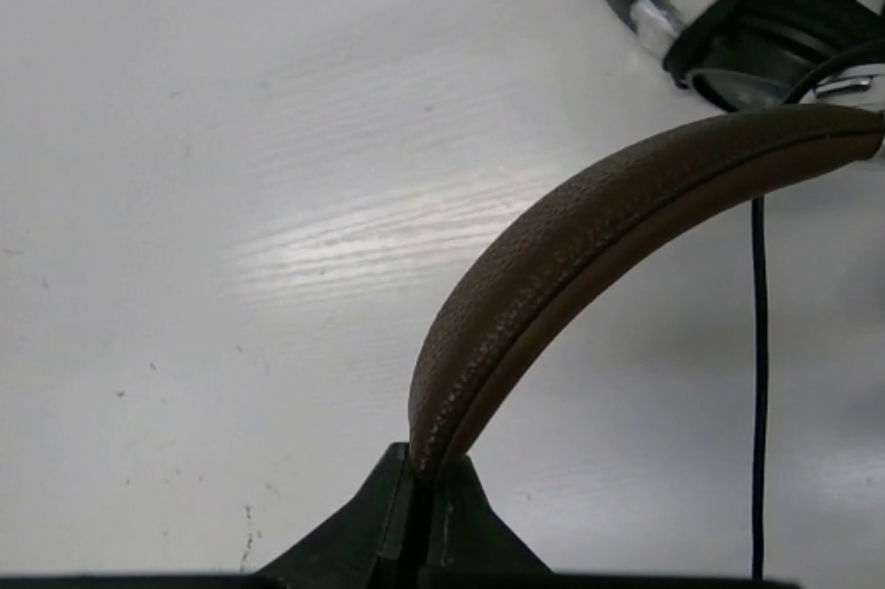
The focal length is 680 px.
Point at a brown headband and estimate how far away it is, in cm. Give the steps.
Location: (562, 259)
Edges: (410, 393), (805, 105)
Span in the image = √((805 - 410)² + (393 - 105)²) = 489 px
True span ≈ 8.3 cm
Distance from the camera = focal length · true span / span in the image = 680 · 8.3 / 489 = 11.5 cm
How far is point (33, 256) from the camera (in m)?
0.350
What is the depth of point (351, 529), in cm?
9.7
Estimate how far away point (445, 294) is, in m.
0.316
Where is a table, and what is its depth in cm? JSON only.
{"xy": [165, 225], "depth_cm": 33.3}
